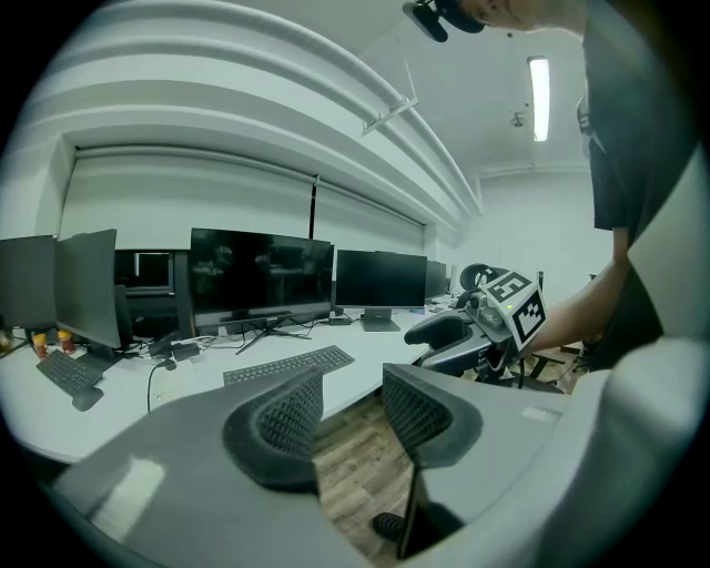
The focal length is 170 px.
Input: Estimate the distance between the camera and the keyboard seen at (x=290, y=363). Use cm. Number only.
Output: 51.2
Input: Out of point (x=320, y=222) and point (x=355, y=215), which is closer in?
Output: point (x=320, y=222)
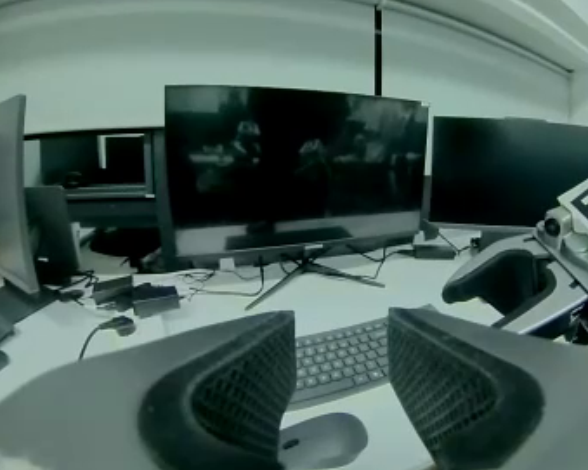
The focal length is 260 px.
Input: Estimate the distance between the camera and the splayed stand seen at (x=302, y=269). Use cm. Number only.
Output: 72.9
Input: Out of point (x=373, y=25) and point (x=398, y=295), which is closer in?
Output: point (x=398, y=295)
